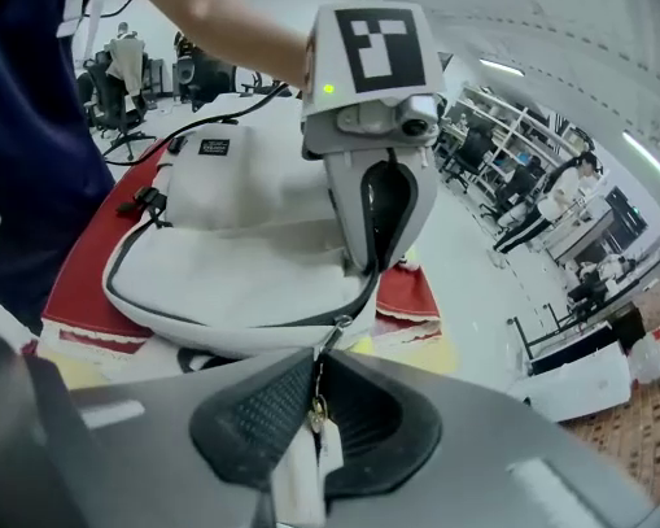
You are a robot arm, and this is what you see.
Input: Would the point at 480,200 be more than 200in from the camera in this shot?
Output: No.
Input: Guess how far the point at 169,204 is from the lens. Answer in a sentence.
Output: From where the picture was taken, the point at 169,204 is about 8.2in away.
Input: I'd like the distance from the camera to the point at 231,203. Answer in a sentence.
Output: The estimated depth of the point at 231,203 from the camera is 8.9in.
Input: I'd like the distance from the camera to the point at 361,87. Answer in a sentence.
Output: From the lens, the point at 361,87 is about 3.3in away.
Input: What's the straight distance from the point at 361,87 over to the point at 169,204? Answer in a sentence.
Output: The straight-line distance between the point at 361,87 and the point at 169,204 is 10.4in.
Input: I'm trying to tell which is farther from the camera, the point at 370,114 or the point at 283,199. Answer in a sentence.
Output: In this photo, of the point at 370,114 and the point at 283,199, the more distant one is the point at 283,199.
